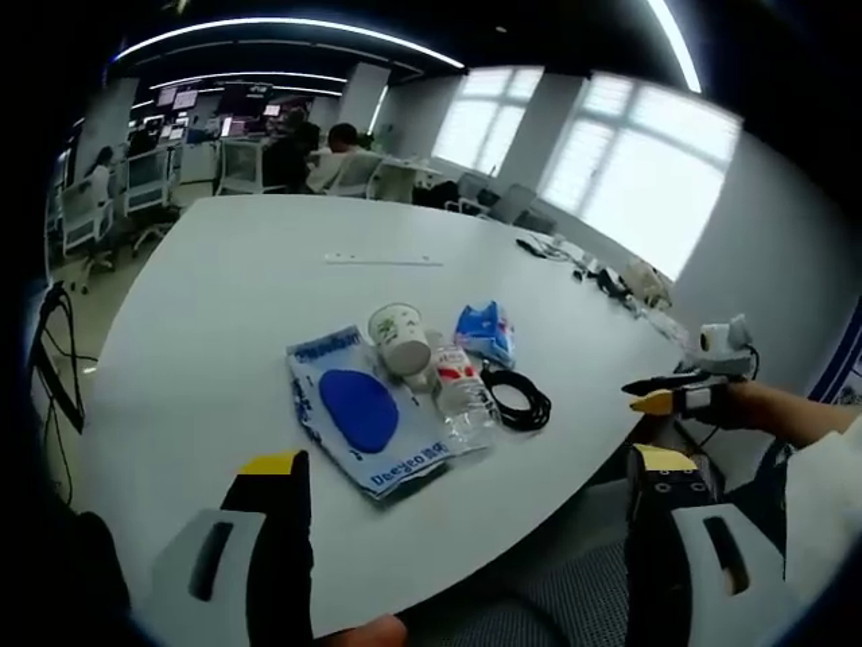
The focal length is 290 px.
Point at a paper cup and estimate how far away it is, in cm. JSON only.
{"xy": [396, 330], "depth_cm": 33.1}
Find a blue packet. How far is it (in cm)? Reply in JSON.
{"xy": [474, 326], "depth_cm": 50.8}
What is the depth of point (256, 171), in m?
1.349
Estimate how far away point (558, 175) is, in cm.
252.5
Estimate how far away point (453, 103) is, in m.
3.553
